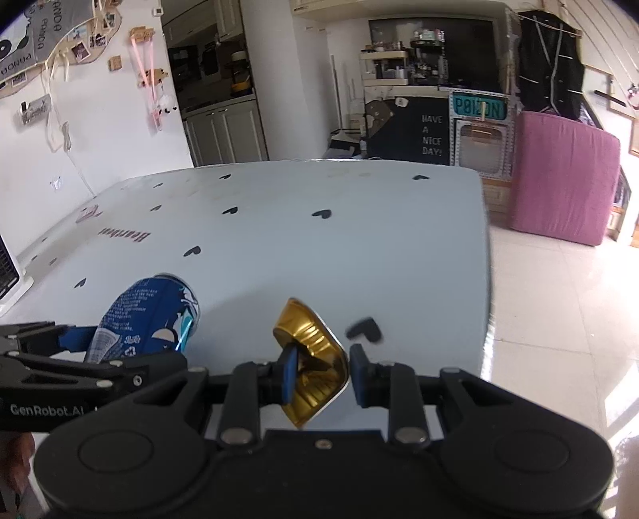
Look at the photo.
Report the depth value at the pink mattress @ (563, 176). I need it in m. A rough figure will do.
~1.25 meters.
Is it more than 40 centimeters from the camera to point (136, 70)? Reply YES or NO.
YES.
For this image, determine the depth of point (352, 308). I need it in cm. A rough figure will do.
~24 centimeters.
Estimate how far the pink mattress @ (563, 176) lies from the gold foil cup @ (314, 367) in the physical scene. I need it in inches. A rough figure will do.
~75 inches.
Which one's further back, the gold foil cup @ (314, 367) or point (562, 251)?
Point (562, 251).
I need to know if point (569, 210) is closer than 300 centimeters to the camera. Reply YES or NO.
YES.
